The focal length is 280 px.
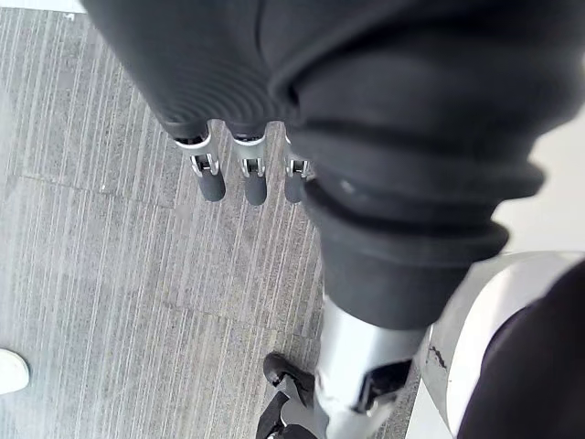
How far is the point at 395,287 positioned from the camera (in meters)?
0.069

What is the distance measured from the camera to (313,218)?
0.240 feet

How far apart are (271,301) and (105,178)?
18.22 inches

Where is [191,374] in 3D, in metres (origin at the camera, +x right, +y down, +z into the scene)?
(-0.261, 0.349, 0.659)

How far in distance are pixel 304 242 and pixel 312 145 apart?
55.4 cm

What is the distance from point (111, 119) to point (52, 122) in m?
0.142

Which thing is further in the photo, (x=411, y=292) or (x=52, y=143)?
(x=52, y=143)

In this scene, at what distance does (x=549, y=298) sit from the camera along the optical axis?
104 mm

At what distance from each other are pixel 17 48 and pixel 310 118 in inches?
36.89

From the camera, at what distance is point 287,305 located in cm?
63.3

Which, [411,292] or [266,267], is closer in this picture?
[411,292]

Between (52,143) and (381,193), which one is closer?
(381,193)

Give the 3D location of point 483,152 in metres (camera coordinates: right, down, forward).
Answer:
(0.040, -0.016, 0.060)

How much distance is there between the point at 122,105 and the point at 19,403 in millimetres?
802

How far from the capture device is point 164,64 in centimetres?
6.5

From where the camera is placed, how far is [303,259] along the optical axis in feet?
2.039

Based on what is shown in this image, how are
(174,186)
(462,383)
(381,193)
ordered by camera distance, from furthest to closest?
(174,186) → (462,383) → (381,193)

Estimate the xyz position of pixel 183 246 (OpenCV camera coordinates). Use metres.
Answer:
(-0.267, 0.042, 0.627)

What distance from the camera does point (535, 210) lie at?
0.372 metres

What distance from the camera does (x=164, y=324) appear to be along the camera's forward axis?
2.140 feet

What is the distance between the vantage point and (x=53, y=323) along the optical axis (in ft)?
2.197

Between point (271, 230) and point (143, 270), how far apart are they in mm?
315

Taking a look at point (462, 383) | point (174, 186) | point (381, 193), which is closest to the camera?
point (381, 193)
